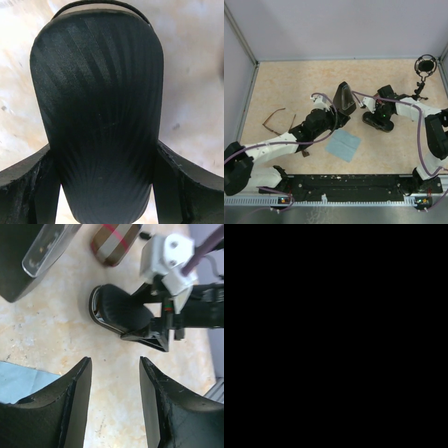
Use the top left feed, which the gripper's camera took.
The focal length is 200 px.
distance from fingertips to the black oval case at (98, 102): 6.2 centimetres
